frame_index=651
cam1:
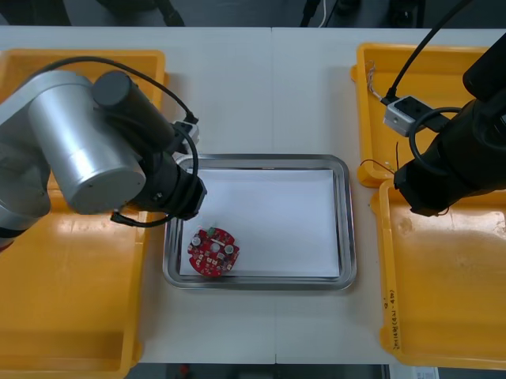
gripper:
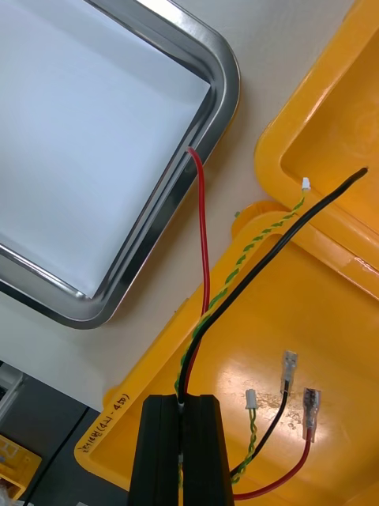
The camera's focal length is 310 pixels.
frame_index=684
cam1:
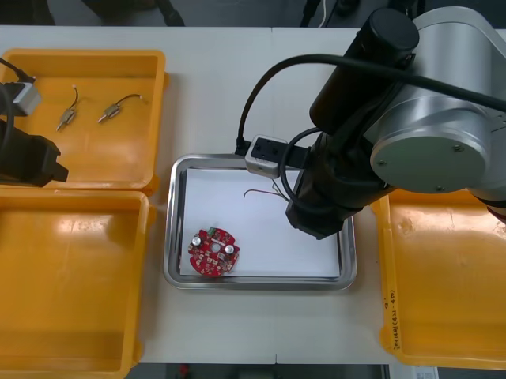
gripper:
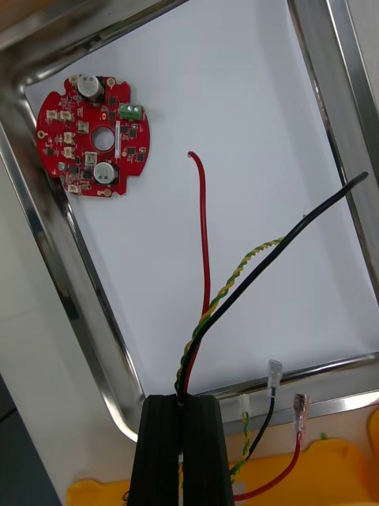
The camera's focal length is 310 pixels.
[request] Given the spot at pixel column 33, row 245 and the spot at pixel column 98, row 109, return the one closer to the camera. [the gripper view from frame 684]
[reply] The spot at pixel column 33, row 245 and the spot at pixel column 98, row 109 differ in depth, and the closer of them is the spot at pixel column 98, row 109.
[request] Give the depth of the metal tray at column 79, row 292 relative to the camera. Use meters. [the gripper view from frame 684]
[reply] From the lens, the metal tray at column 79, row 292 is about 0.255 m away.
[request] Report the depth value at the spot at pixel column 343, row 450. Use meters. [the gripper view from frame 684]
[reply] The photo places the spot at pixel column 343, row 450 at a depth of 0.261 m.
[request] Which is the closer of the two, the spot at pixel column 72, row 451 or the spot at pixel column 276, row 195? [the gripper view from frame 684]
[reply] From the camera's viewpoint, the closer of the spot at pixel column 72, row 451 and the spot at pixel column 276, row 195 is the spot at pixel column 276, row 195.
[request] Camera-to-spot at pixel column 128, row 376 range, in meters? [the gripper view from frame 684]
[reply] The spot at pixel column 128, row 376 lies at roughly 0.280 m from the camera.
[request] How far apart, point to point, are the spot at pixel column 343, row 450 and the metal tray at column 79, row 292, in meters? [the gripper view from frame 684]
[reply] The real-world distance between the spot at pixel column 343, row 450 and the metal tray at column 79, row 292 is approximately 0.259 m.
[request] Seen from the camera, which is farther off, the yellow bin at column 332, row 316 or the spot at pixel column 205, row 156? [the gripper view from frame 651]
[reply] Comparing how far the yellow bin at column 332, row 316 and the spot at pixel column 205, row 156 are from the camera, the farther is the yellow bin at column 332, row 316.
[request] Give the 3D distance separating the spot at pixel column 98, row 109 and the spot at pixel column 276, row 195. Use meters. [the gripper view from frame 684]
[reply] Going straight from the spot at pixel column 98, row 109 to the spot at pixel column 276, row 195 covers 0.153 m.
